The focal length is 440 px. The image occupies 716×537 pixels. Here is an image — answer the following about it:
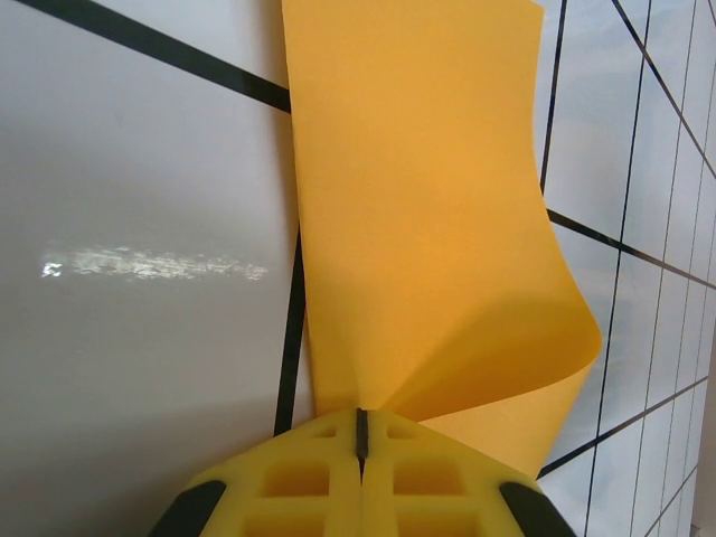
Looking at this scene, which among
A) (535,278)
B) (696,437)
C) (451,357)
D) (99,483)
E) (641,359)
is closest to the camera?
(99,483)

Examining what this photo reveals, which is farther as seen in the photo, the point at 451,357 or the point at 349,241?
the point at 451,357

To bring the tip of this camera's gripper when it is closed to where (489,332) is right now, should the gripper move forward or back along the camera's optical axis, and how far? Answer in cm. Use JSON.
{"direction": "forward", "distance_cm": 3.0}

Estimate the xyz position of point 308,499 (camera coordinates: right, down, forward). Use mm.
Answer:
(-6, 31, 60)

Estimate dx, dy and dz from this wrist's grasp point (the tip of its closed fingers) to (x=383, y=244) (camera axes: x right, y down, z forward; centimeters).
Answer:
(0.4, -4.0, 0.2)

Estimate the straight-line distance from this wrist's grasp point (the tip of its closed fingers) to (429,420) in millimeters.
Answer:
20

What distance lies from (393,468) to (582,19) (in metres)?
0.178

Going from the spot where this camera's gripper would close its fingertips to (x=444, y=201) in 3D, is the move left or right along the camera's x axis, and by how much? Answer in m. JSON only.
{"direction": "right", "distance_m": 0.020}

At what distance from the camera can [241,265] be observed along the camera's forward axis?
75 mm

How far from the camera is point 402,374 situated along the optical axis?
0.335 ft

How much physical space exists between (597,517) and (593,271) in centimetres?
14.1

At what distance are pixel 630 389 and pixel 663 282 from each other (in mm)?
87

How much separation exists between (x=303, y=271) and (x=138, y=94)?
0.130 feet

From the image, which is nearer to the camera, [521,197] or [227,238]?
[227,238]

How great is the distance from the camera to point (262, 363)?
0.080 meters

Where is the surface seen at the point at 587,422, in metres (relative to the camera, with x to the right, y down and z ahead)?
(0.112, 0.073, 0.212)

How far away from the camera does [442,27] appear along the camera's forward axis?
4.11 inches

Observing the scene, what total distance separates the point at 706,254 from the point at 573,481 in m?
0.337

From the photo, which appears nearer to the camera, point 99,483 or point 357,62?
point 99,483

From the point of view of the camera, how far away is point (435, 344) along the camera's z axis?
110 millimetres

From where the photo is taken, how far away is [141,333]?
65mm

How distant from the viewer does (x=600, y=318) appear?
0.691 ft

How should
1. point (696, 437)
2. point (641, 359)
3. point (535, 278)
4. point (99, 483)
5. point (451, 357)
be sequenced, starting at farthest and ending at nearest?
1. point (696, 437)
2. point (641, 359)
3. point (535, 278)
4. point (451, 357)
5. point (99, 483)

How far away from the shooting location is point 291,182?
8.1 cm

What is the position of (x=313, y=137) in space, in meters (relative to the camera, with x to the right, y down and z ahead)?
(-0.008, -0.025, 0.082)

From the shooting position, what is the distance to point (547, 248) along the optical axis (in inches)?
5.60

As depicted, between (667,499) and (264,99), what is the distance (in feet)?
1.561
